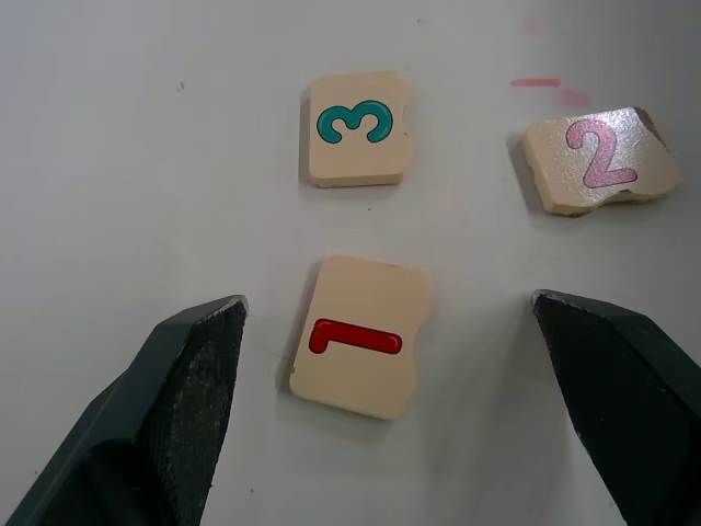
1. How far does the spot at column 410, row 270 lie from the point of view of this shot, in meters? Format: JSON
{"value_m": 0.105}
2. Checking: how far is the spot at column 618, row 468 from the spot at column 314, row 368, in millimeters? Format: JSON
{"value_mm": 60}
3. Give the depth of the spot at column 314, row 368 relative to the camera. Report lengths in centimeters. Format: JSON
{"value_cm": 9.8}
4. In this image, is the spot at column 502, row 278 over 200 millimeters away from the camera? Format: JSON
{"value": false}
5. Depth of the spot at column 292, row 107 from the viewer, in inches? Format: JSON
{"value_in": 5.2}
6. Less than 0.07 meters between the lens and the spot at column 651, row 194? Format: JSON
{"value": false}
